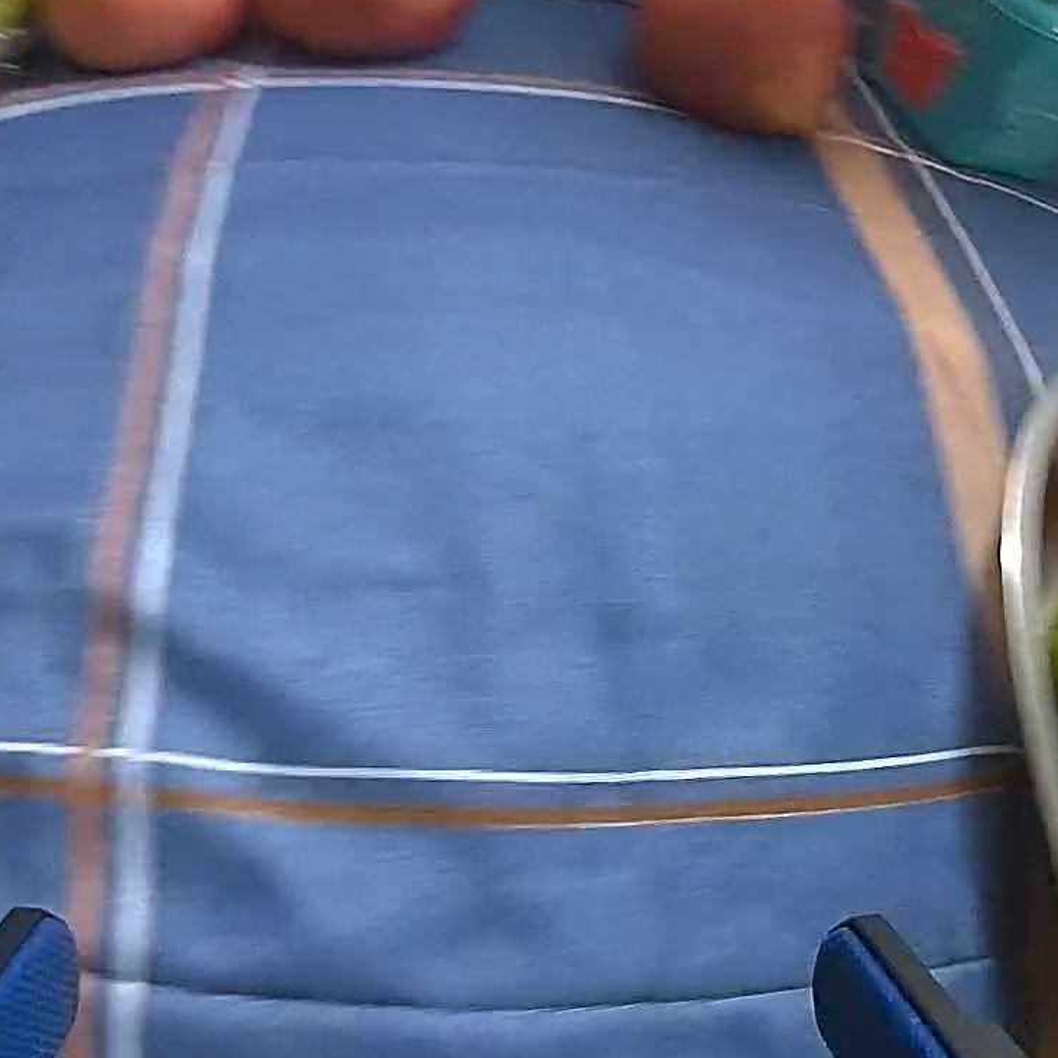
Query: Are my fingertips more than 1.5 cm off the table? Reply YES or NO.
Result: YES
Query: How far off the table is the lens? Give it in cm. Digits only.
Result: 16.2
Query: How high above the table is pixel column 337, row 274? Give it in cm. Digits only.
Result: 0.0
